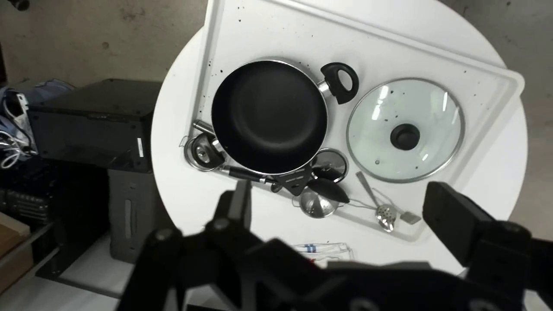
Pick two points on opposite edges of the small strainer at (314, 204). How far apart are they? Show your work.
Real size ≈ 6.5 cm
Opposite edges: (309, 216), (319, 194)
Size in pixels = sqrt((319 - 309)^2 + (216 - 194)^2) = 24 px
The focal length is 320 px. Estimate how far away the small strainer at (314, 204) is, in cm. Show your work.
Depth = focal length * real size / size in pixels = 320 * 6.5 / 24 = 86.7 cm
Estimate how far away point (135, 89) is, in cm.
157.6
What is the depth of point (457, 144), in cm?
71.3
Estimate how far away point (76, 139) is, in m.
1.351
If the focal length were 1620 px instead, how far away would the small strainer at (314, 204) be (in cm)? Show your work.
Depth = focal length * real size / size in pixels = 1620 * 6.5 / 24 = 438.8 cm
